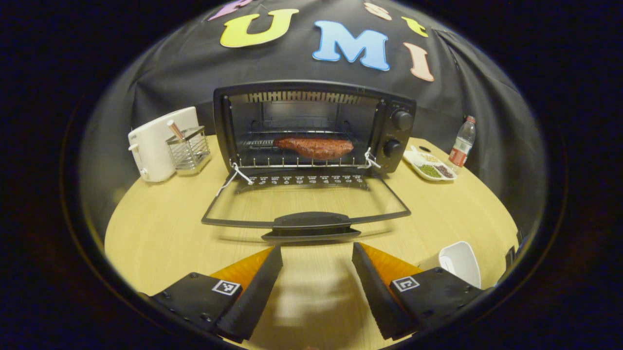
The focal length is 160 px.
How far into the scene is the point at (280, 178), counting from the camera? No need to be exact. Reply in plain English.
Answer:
From the lens, the point at (280, 178) is about 12 inches away.
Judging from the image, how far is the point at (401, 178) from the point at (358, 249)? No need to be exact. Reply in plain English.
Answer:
The direct distance between the point at (401, 178) and the point at (358, 249) works out to 11 inches.
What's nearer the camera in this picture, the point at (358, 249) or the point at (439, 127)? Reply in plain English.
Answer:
Comparing the point at (358, 249) with the point at (439, 127), the nearer to the camera is the point at (358, 249).
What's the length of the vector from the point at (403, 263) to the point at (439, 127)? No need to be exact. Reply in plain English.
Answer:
The distance from the point at (403, 263) to the point at (439, 127) is 37 inches.
